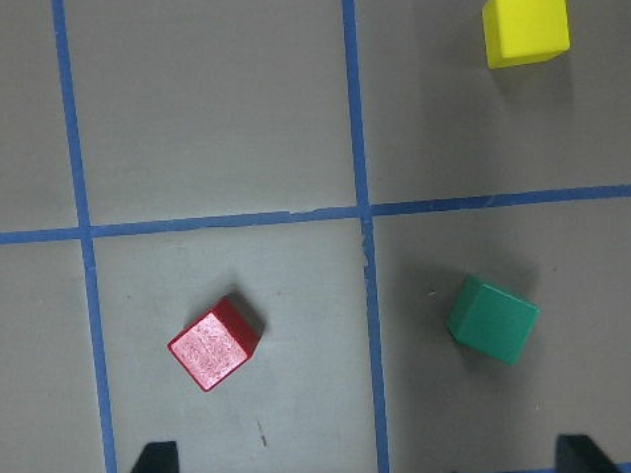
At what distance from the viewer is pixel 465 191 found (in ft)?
1.67

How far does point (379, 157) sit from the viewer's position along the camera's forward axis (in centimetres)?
51.0

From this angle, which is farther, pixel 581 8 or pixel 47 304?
pixel 47 304

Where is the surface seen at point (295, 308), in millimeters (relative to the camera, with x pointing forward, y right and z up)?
(527, -17, -62)

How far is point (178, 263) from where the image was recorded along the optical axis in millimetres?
527

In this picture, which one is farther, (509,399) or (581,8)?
(509,399)

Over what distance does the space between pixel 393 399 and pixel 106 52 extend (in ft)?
1.25

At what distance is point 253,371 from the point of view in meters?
0.53

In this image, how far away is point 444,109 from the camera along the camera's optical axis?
504 millimetres

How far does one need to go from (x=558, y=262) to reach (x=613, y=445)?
16.6 centimetres

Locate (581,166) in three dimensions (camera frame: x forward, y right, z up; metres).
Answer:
(0.504, 0.217, 0.057)

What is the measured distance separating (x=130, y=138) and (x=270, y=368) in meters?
0.23

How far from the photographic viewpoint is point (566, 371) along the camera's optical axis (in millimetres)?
522

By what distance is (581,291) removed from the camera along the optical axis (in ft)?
1.69

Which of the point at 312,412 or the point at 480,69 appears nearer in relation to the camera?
the point at 480,69

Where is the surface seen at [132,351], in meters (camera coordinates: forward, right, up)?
(0.537, -0.159, -0.100)

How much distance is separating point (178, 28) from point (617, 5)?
0.35 metres

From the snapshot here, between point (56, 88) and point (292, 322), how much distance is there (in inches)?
11.01

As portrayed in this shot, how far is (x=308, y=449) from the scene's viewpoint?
53.9 cm

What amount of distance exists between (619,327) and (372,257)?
8.45 inches

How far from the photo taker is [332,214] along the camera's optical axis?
0.52m
